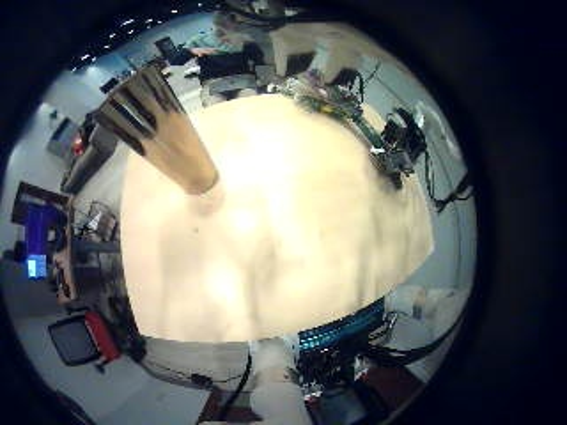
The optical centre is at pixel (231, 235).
What depth would a depth sensor at the camera report for point column 333, row 280, in cm?
about 25.2 centimeters
How far back from the lens is point column 222, row 262, in cm?
about 29.9 centimeters
Find the distance between point column 222, row 262 and point column 305, row 310. Use cm.
about 22.4 centimeters
At what distance from the camera does point column 199, row 243 appear, in cm?
about 31.3 centimeters
